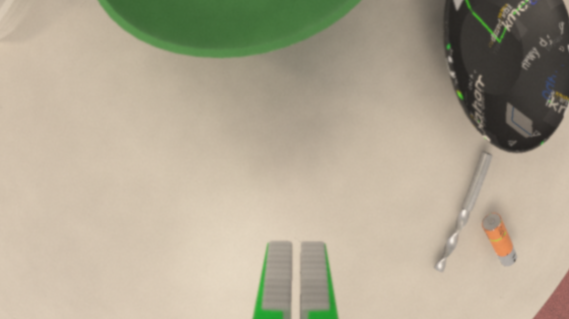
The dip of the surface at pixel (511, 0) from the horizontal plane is 34°.
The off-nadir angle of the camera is 17°.
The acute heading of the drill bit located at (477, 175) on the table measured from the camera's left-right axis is 78°.
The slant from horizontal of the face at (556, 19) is 52°.
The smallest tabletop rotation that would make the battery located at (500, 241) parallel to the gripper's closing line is 46°.
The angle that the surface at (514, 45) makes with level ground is 0°.
